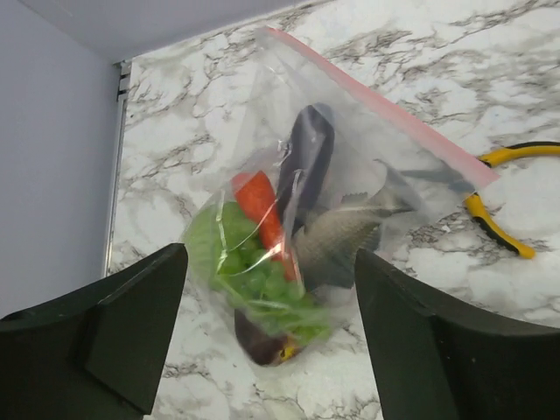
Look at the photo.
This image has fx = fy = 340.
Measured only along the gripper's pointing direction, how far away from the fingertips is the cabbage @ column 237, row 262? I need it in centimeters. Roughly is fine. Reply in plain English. Ignoring sideways offset, the cabbage @ column 237, row 262 is ahead of the fingertips along the approach axis by 8 cm.
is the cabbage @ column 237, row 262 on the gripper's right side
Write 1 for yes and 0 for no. 0
